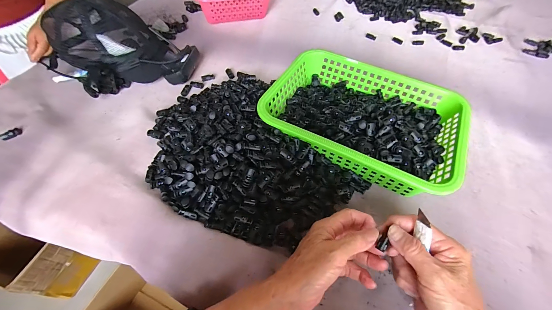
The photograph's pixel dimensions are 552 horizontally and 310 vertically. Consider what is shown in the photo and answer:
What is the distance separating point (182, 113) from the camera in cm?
43.1

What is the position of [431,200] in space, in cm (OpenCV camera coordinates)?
(24.0, 7.1, 37.8)

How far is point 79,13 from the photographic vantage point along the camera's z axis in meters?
0.436

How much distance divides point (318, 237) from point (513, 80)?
672mm

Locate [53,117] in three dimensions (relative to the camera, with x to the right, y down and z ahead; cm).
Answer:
(-40.4, -6.8, 44.5)

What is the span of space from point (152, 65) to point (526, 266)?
0.696 meters

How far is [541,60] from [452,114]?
50.1 cm

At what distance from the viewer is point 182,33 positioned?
2.115ft

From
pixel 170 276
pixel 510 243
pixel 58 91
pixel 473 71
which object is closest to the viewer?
pixel 170 276

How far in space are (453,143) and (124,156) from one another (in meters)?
0.504

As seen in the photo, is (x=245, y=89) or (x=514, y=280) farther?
(x=245, y=89)

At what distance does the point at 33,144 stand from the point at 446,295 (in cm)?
60.5

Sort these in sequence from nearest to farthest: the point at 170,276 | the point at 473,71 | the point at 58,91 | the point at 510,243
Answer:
1. the point at 170,276
2. the point at 510,243
3. the point at 58,91
4. the point at 473,71

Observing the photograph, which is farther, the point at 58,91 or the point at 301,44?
the point at 301,44

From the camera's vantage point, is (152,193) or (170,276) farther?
(152,193)

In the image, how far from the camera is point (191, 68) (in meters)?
0.530

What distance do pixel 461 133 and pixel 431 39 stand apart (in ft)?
1.525

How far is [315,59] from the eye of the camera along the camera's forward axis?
477 mm

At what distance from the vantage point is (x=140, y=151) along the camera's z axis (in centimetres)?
40.1

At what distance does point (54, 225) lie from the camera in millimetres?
342

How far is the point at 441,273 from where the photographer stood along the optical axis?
224 millimetres

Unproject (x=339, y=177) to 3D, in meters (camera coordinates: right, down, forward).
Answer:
(0.097, 0.034, 0.376)

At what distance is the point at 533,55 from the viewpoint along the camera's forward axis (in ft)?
2.154
